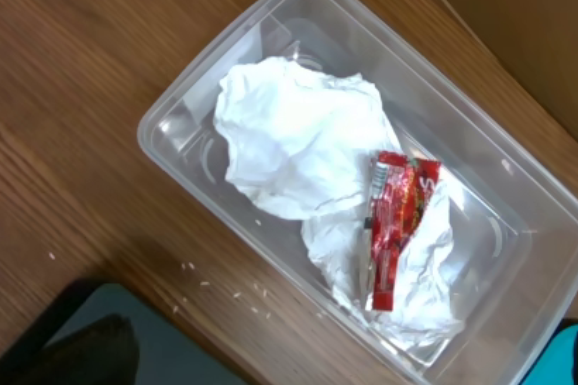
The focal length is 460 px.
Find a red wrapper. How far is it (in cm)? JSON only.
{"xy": [391, 227], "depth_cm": 38.7}
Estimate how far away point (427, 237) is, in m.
0.407
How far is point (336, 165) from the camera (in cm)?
40.2
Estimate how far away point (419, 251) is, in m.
0.403
